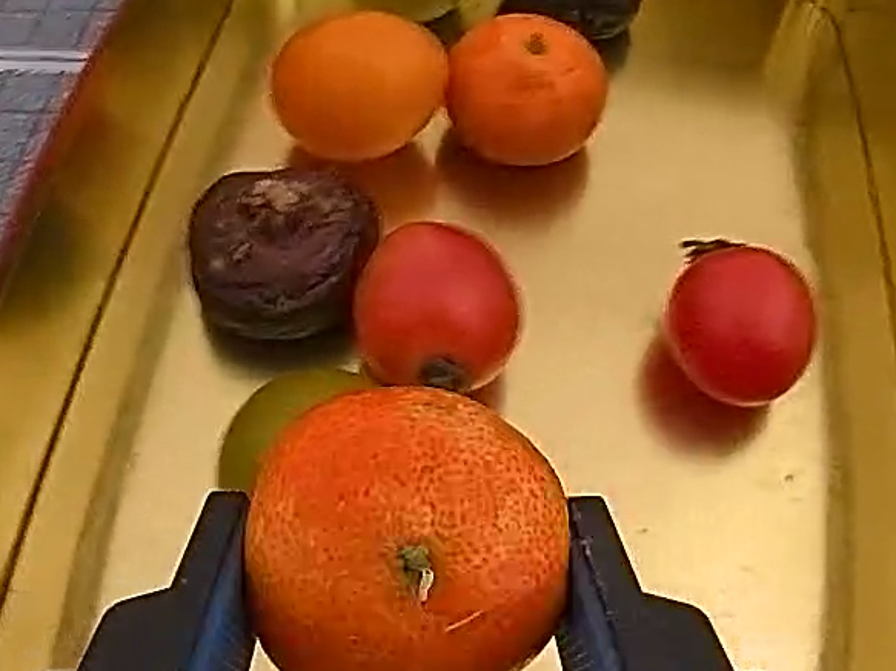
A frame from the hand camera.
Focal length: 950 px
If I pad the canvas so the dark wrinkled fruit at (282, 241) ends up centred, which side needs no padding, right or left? right
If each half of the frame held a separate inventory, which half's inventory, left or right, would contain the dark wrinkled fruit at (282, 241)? left
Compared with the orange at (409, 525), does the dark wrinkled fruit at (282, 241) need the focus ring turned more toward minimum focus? no
